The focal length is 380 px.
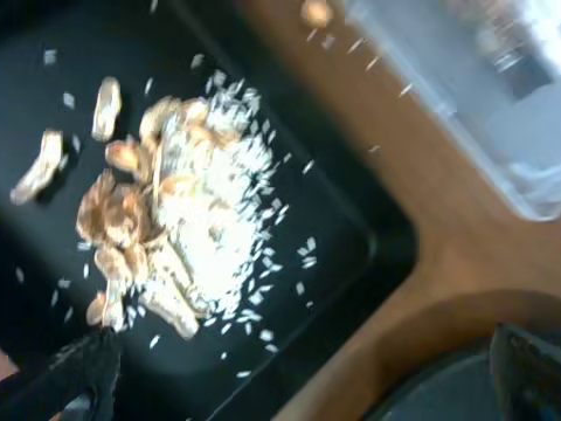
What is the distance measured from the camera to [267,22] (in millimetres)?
251

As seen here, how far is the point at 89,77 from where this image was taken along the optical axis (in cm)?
22.4

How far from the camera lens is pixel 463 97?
26.7cm

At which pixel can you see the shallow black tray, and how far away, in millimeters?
(4, 70), 217 millimeters

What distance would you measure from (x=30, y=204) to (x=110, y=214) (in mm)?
49

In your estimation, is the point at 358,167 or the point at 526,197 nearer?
the point at 358,167

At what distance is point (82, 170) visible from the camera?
21.8 cm

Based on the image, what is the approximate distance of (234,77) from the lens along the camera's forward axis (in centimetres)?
24.0

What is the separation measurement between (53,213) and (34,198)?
0.01m

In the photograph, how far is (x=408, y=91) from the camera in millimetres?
266

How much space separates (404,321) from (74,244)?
0.20m

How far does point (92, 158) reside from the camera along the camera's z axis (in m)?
0.22

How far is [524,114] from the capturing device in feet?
0.83

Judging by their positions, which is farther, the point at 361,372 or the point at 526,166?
the point at 526,166

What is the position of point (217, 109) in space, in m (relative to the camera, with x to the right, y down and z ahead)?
(-0.038, -0.062, 0.235)

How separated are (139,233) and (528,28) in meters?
0.27

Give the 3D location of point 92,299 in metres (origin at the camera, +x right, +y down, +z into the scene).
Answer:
(-0.101, 0.048, 0.211)

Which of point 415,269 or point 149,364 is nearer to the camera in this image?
point 149,364
